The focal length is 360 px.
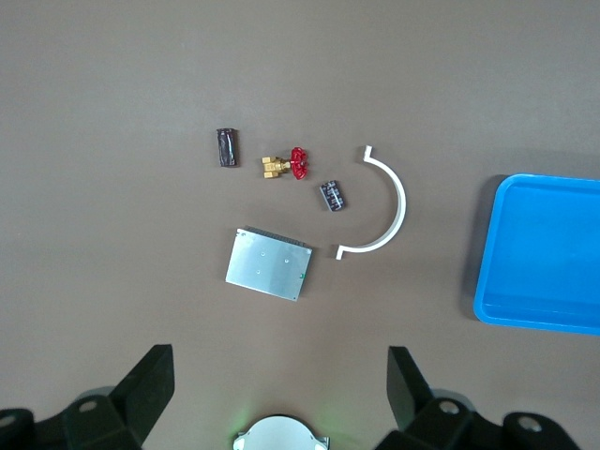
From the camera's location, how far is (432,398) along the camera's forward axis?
0.113 meters

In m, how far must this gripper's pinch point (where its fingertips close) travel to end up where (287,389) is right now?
0.604

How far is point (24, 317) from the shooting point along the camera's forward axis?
2.309ft

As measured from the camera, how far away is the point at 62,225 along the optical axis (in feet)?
2.174

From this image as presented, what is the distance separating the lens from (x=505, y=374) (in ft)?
2.250

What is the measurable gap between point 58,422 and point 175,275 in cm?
59.4

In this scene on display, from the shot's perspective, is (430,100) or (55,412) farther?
(55,412)

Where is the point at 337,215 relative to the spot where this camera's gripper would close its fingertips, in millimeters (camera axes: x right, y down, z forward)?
(71, -86, 473)

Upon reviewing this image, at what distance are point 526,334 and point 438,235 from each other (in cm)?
25.6

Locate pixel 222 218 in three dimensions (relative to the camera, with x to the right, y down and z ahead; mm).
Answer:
(-143, -18, 648)

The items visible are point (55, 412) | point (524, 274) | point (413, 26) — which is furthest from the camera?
point (55, 412)

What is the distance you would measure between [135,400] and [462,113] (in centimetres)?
62.1

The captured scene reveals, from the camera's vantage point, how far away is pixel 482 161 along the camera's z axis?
0.607m

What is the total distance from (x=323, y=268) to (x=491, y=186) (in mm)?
321

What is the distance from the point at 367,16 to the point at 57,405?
94.3 cm

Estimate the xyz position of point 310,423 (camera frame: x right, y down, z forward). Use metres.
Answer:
(0.016, 0.391, 0.726)

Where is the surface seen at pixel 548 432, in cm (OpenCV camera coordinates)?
(6.3, 5.2, 9.2)

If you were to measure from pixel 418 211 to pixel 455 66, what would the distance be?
0.788 feet

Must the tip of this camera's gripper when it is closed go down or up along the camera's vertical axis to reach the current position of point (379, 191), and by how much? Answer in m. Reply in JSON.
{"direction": "up", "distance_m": 0.126}

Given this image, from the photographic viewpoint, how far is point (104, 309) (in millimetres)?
694

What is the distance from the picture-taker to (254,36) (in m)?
0.582

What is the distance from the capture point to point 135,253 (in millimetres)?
668

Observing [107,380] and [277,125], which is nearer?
[277,125]

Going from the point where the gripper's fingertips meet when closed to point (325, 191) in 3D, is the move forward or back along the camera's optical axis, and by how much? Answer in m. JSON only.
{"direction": "forward", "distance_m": 0.442}

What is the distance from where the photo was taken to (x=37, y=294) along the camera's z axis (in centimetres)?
69.3

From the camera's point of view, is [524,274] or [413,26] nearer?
[413,26]

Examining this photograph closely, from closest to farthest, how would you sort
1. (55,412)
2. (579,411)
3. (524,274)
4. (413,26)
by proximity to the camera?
1. (413,26)
2. (524,274)
3. (579,411)
4. (55,412)
